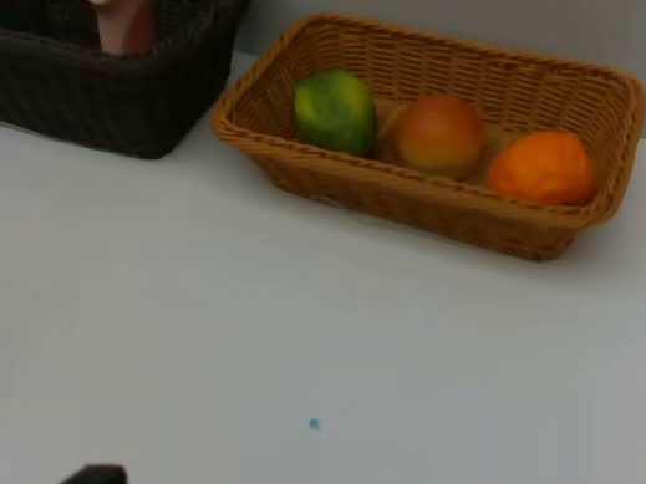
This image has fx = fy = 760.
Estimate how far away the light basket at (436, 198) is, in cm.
53.2
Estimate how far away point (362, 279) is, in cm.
51.5
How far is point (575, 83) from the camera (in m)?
0.571
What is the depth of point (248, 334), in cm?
47.7
